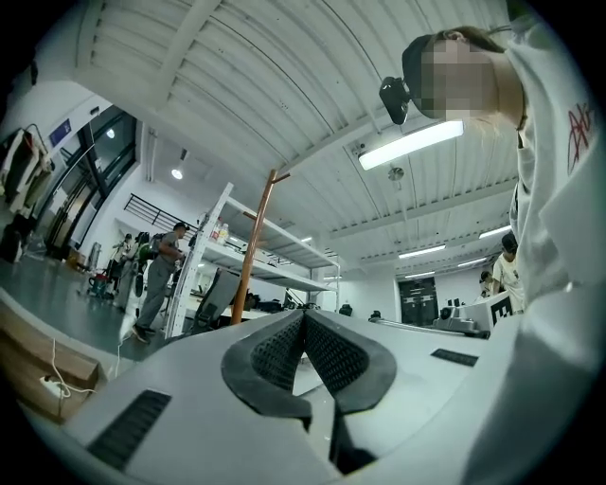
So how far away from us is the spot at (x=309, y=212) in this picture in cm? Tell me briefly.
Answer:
285cm from the camera.
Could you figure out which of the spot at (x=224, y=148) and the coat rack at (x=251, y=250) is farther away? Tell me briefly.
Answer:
I think the spot at (x=224, y=148).
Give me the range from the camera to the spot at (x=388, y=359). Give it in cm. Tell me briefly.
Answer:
The camera is 5cm from the spot at (x=388, y=359).
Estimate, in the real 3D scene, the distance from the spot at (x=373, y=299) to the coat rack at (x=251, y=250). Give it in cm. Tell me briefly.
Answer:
~583cm
